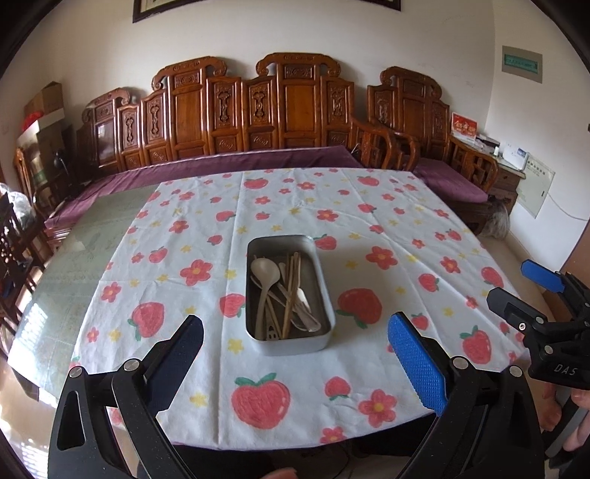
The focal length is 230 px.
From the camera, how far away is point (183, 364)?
85 millimetres

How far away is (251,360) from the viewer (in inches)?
11.70

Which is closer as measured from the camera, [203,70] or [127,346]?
[127,346]

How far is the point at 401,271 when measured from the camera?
1.428 ft

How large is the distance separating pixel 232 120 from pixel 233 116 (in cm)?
2.8

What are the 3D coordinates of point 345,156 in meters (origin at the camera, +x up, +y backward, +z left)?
(0.479, -1.238, -0.286)

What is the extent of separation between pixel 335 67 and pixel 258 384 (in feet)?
5.191

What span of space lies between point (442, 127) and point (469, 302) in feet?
5.173

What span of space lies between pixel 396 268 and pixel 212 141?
51.71 inches

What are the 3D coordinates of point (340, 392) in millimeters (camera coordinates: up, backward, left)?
(-208, -259, -63)

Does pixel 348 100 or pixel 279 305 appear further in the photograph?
pixel 348 100

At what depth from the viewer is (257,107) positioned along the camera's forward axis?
1239mm

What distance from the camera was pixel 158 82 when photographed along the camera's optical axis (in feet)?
3.426

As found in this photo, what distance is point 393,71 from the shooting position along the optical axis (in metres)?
1.146

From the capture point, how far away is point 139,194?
0.709m

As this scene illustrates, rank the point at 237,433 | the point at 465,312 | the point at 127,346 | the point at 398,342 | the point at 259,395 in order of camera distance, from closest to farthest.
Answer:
the point at 398,342 → the point at 237,433 → the point at 259,395 → the point at 127,346 → the point at 465,312

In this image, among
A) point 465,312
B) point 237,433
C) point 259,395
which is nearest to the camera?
point 237,433

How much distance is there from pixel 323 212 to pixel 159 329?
46.9 centimetres

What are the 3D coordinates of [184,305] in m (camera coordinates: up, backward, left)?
(-0.116, -0.364, 0.198)

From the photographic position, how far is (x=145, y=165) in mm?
1289

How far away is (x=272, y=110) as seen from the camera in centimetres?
125.4

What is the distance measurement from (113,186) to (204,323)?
1.302 metres

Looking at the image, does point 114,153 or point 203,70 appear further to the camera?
point 114,153
